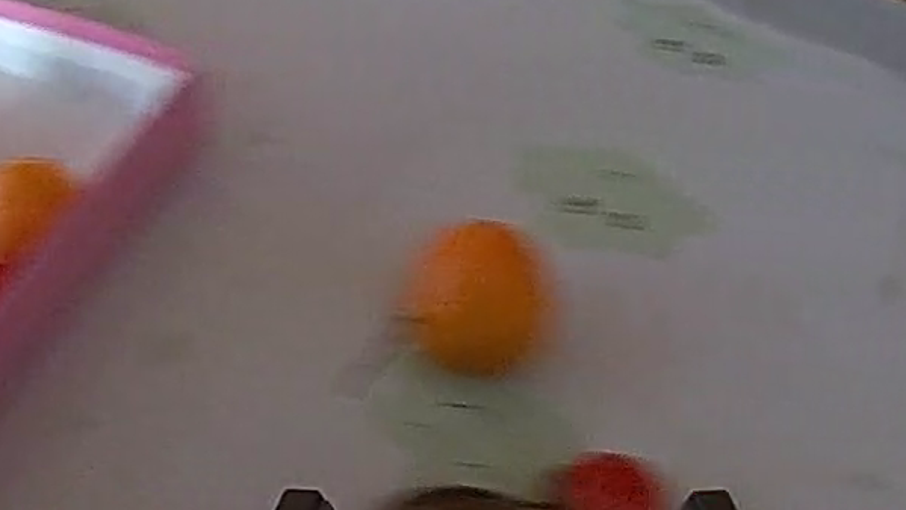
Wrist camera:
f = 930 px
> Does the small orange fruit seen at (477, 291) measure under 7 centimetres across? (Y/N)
Y
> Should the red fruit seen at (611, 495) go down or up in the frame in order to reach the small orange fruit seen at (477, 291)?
up
